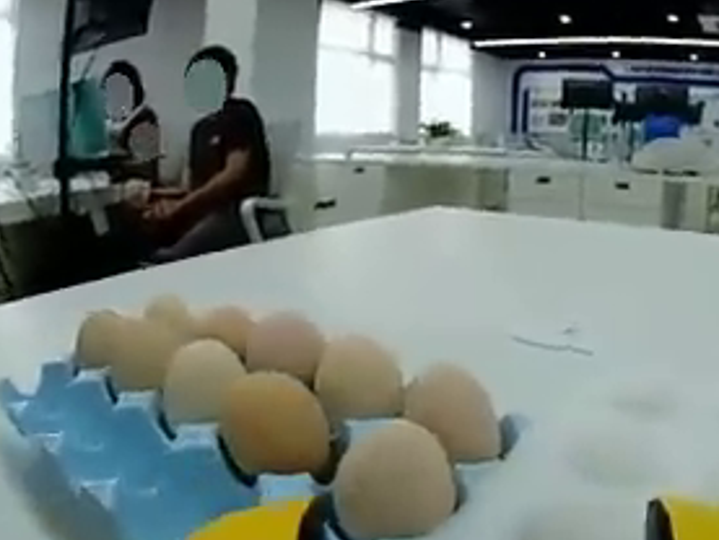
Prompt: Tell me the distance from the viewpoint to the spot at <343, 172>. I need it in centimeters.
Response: 339.6

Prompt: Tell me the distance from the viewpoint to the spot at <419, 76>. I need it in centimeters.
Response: 599.3

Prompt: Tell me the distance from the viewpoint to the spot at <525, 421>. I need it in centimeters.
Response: 21.3

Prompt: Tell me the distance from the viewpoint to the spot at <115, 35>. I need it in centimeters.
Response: 150.2

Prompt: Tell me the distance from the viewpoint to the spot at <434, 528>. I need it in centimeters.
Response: 15.6

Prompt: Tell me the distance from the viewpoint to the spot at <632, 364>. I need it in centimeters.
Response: 33.1

